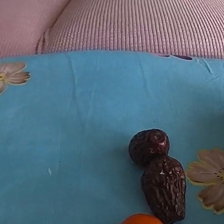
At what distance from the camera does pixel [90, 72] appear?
33.2 centimetres
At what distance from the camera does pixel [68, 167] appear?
22.8 centimetres
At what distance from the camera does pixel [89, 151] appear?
24.2 centimetres
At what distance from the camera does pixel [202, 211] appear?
19.3 centimetres
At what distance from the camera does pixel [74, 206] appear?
20.0 centimetres
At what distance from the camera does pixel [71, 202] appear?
20.2 centimetres
